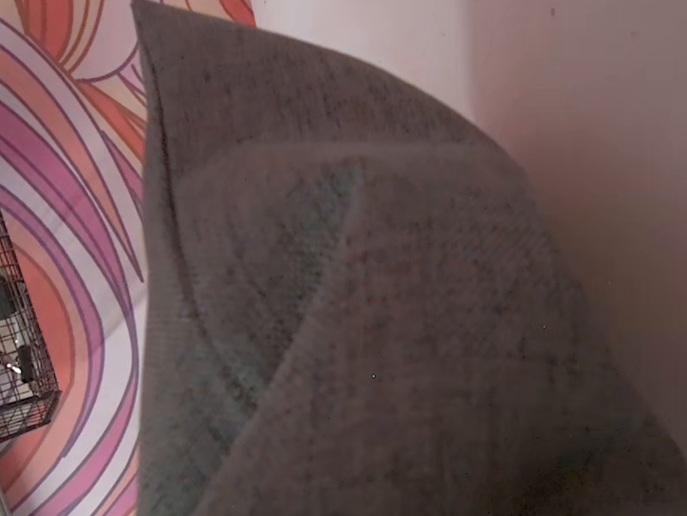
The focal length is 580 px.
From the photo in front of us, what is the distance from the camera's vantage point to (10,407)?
568mm

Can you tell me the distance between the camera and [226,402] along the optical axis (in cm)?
11.1

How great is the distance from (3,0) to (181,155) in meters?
0.608

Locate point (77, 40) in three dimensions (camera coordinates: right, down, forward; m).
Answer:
(-0.260, -0.199, 0.652)

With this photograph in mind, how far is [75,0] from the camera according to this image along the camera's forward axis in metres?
0.651

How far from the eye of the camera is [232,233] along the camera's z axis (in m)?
0.124

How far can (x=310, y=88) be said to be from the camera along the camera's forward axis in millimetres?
150

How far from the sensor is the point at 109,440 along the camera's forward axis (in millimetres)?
667

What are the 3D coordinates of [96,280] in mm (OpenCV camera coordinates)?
(-257, 27, 661)

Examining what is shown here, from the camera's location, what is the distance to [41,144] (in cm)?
64.8

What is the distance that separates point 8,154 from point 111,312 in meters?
0.172

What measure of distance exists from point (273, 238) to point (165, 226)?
28mm

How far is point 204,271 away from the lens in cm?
12.2

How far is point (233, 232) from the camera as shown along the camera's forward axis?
0.405ft

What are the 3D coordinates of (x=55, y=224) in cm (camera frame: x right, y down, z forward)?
(-29.1, -2.7, 65.2)
